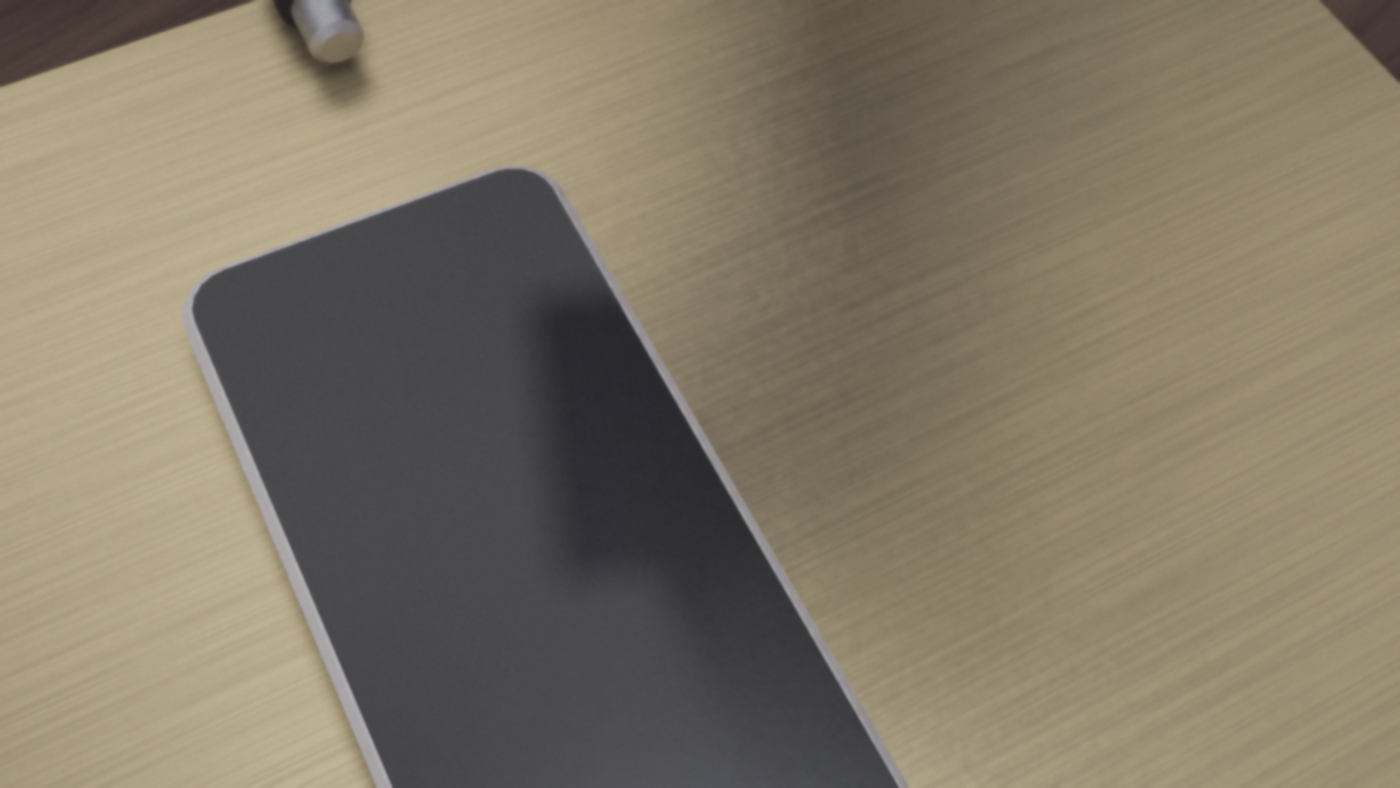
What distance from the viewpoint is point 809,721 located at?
261 mm

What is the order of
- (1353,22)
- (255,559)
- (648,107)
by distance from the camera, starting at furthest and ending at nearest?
(1353,22)
(648,107)
(255,559)

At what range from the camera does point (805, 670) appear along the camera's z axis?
0.27 meters

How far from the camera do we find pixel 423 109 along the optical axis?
33.2cm

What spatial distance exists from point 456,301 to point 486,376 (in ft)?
0.06

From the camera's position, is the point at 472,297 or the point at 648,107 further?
the point at 648,107

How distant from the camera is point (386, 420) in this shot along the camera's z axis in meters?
0.28

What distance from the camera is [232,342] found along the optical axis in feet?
0.96

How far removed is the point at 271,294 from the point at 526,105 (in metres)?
0.07

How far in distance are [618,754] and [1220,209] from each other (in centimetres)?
16.3

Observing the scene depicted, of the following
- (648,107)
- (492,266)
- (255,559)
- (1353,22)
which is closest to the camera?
(255,559)

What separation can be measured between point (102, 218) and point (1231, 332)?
0.21m

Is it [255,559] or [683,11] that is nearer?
[255,559]

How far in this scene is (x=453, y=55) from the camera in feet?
1.11

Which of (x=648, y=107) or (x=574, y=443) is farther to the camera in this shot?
(x=648, y=107)

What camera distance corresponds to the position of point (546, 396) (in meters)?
0.29

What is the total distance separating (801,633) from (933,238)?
0.298 feet

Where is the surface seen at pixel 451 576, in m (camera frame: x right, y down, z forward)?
(-0.040, 0.030, 0.271)

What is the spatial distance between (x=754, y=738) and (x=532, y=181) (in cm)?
11.5

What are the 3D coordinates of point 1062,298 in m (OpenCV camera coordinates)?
(0.068, -0.018, 0.315)

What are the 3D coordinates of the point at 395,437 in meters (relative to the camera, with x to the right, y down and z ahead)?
(-0.052, 0.007, 0.284)

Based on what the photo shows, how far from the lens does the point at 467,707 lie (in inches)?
10.22

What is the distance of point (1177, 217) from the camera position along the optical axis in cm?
32.6
